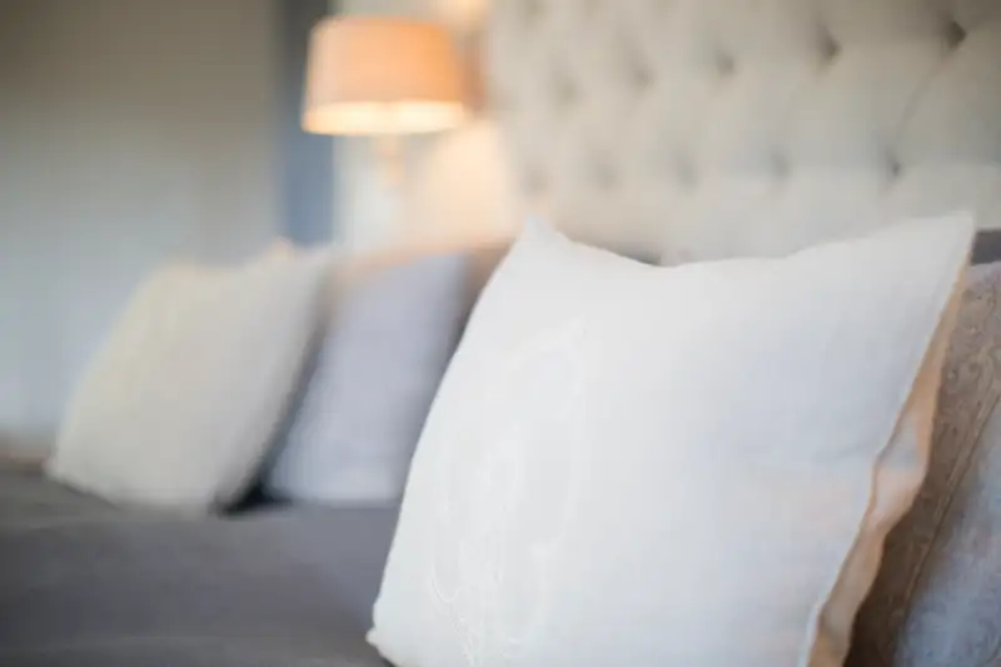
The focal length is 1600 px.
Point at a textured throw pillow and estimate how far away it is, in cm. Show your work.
Pixel: (192, 383)
Opposite edges: (94, 491), (309, 255)
Span in the image = sqrt((309 - 94)^2 + (491 - 255)^2) = 319 px
Actual span ≈ 54.6 cm
Distance = focal length * actual span / span in the image = 1600 * 54.6 / 319 = 273.9 cm
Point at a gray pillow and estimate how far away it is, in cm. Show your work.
Pixel: (376, 378)
Opposite edges: (313, 501), (436, 255)
Span in the image = sqrt((436 - 313)^2 + (501 - 255)^2) = 275 px
Actual span ≈ 46.2 cm
Distance = focal length * actual span / span in the image = 1600 * 46.2 / 275 = 268.8 cm
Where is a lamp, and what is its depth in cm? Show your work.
Pixel: (382, 79)
Opposite edges: (307, 75), (462, 83)
Span in the image = sqrt((462 - 307)^2 + (83 - 75)^2) = 155 px
Actual span ≈ 33.7 cm
Distance = focal length * actual span / span in the image = 1600 * 33.7 / 155 = 347.9 cm
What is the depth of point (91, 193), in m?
4.49
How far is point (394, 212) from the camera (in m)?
3.96
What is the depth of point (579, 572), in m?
1.78
